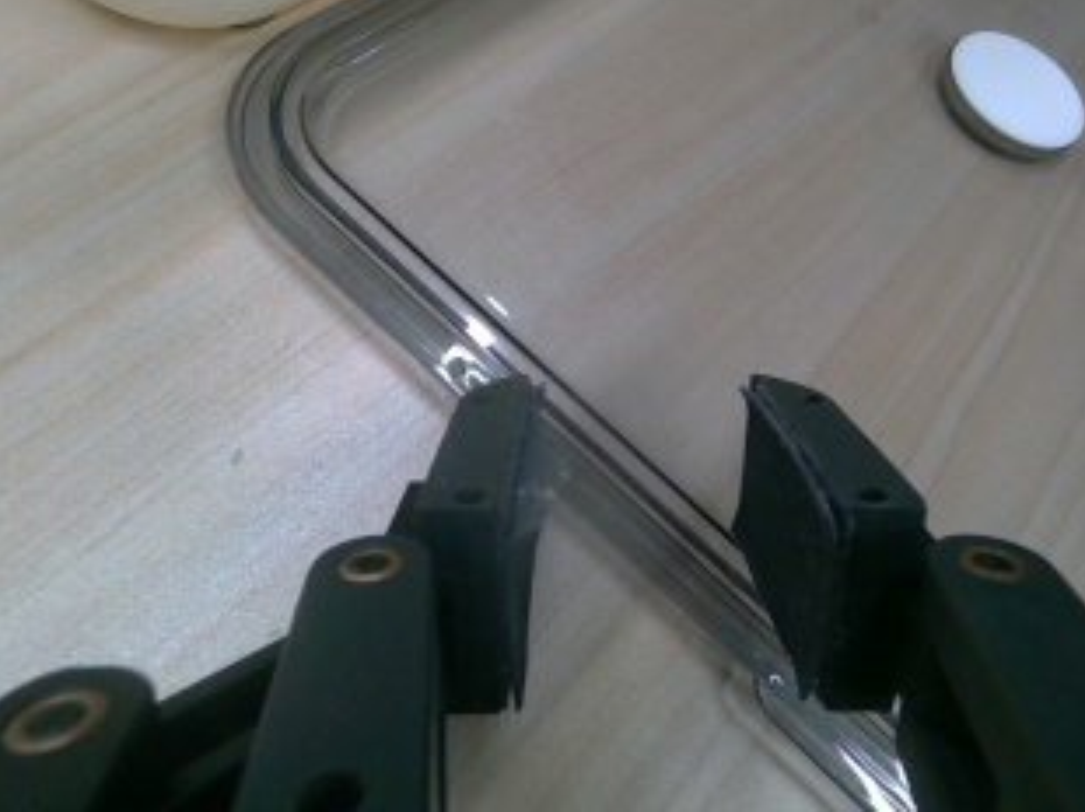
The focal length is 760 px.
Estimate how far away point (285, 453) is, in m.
0.108
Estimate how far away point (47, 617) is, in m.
0.093
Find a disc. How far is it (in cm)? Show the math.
Pixel: (1013, 89)
Edge pixels: (956, 41), (1065, 150)
Apparent span = √((1065 - 956)² + (150 - 41)²) = 154 px
Physical span ≈ 3.6 cm
Depth = focal length · physical span / apparent span = 760 · 3.6 / 154 = 17.8 cm
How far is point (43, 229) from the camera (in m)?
0.112
